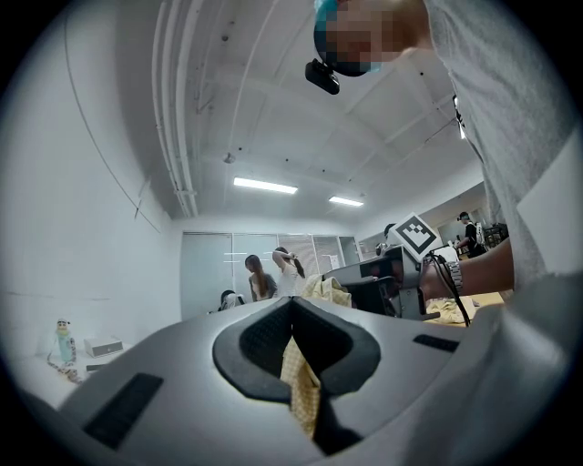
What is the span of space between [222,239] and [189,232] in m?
0.749

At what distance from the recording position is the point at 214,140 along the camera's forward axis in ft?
7.352

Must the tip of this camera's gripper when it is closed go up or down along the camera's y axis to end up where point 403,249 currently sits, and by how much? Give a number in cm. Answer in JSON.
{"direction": "up", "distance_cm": 2.8}

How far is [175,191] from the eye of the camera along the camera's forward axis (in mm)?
1828

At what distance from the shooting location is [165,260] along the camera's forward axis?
206.4 centimetres

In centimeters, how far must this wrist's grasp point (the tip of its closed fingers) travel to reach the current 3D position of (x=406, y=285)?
15.5

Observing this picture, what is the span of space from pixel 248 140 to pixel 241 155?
377 mm

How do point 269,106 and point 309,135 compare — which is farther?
point 309,135

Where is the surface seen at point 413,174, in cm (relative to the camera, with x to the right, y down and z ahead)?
(389.2, -183.9, 335.2)

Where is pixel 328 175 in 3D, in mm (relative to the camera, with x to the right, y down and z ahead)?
(1085, -1649, 3764)

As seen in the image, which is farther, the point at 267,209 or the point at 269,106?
the point at 267,209

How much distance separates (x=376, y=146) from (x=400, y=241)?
3.970m

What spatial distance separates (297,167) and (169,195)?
3.025m

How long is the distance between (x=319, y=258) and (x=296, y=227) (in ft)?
3.653

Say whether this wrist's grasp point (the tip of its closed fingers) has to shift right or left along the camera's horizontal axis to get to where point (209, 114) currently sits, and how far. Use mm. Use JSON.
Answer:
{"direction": "left", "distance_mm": 1406}

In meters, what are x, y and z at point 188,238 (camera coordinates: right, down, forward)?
(-2.212, 0.155, 2.562)

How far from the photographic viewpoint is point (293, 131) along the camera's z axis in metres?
2.393

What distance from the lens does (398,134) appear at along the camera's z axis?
2.361 meters

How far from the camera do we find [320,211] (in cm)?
471.0

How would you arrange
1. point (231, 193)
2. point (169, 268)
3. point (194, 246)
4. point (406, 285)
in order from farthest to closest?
1. point (231, 193)
2. point (194, 246)
3. point (169, 268)
4. point (406, 285)

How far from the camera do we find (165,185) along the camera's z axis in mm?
2028

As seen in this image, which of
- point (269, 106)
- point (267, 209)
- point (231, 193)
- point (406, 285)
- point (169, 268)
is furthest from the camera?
point (267, 209)

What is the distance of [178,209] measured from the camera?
103.50 inches

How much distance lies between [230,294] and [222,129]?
2.918m

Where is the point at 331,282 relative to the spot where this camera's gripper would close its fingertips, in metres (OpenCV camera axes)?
(0.049, 0.019, 0.075)

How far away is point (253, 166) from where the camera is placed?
9.066 ft

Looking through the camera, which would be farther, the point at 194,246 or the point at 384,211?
the point at 384,211
